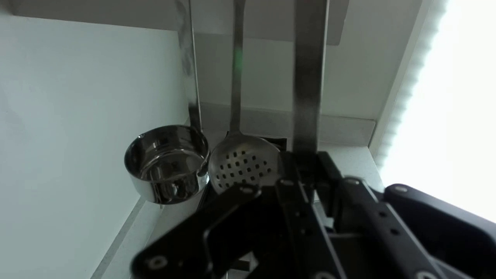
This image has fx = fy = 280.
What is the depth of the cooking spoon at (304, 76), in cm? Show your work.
Physical span: about 1.4 cm
Opposite edges: (293, 76), (323, 76)
Apparent span = 323 - 293 = 30 px
Depth = focal length * physical span / apparent span = 280 * 1.4 / 30 = 13.1 cm
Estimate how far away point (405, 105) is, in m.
1.046
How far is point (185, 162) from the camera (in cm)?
26.7
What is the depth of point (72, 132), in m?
0.393
